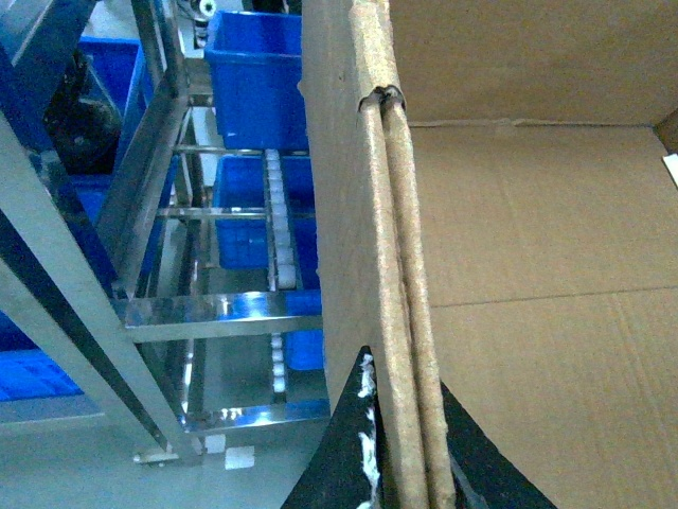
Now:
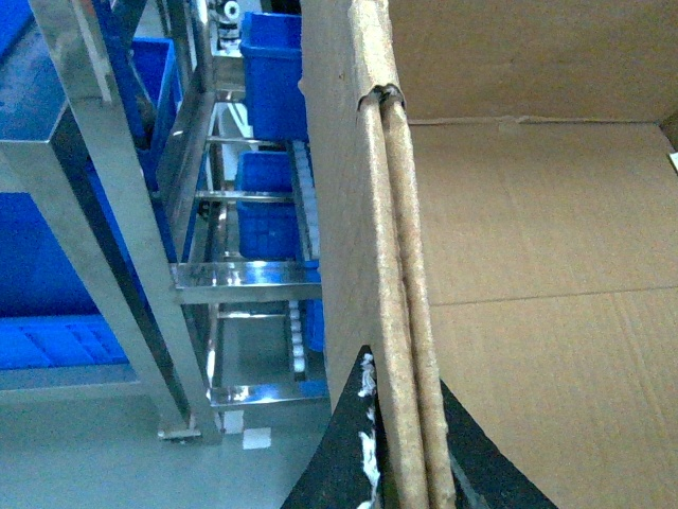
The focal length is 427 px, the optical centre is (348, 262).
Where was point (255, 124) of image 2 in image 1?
[225, 133]
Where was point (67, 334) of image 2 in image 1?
[20, 369]
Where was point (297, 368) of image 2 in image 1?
[277, 388]
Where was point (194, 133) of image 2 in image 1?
[161, 141]
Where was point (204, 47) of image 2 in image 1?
[174, 47]
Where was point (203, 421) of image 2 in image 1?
[179, 446]
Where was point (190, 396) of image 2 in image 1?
[160, 424]
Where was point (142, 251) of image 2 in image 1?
[79, 294]
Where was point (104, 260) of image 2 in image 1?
[37, 304]
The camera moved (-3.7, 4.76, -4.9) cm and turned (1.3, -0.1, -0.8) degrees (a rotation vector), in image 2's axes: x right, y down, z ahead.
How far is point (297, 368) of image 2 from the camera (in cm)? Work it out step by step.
Same point in image 1: (277, 388)
Lens distortion: small
Without the rotation = (277, 388) rotated by (-1.3, 0.1, 0.8) degrees = (275, 398)
Parallax in y = 398 - 368 = 30 px
Pixels from centre = 398 - 262 = 136 px
Depth = (focal length * move down - pixels from centre * move ahead) / parallax = (427 * 4.76 - 136 * (-4.9)) / 30 = (2032.52 - (-666.4)) / 30 = 2698.92 / 30 = 90.0 cm
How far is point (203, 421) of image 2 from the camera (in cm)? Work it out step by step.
Same point in image 1: (179, 446)
Lens distortion: small
Without the rotation = (179, 446) rotated by (-1.3, 0.1, 0.8) degrees = (176, 455)
Parallax in y = 455 - 421 = 34 px
Pixels from centre = 455 - 262 = 193 px
Depth = (focal length * move down - pixels from centre * move ahead) / parallax = (427 * 4.76 - 193 * (-4.9)) / 34 = (2032.52 - (-945.7)) / 34 = 2978.22 / 34 = 87.6 cm
